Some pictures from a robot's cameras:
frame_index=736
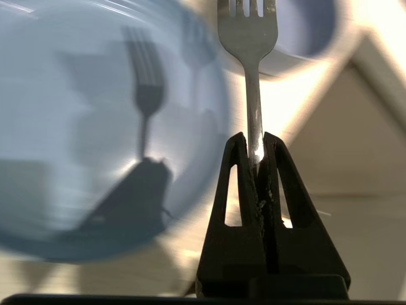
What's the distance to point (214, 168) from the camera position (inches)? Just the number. 8.2
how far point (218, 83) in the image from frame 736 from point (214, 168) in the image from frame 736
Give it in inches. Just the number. 2.8
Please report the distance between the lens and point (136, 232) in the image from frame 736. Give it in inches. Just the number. 7.9
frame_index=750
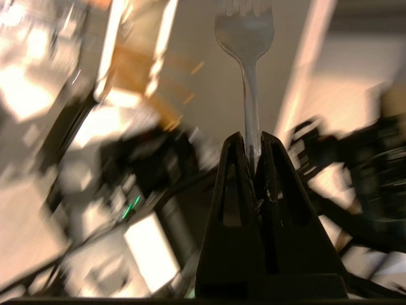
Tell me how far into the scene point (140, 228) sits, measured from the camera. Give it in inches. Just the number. 19.6
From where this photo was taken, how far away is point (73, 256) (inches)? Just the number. 17.9
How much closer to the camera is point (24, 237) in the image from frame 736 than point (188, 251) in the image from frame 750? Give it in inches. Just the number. 13.7
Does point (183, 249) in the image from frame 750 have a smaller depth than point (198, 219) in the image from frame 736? No
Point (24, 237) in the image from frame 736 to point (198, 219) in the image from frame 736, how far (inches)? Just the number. 4.5
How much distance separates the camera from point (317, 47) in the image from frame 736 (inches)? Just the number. 11.3
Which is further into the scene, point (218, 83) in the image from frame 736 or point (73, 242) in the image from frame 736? point (218, 83) in the image from frame 736
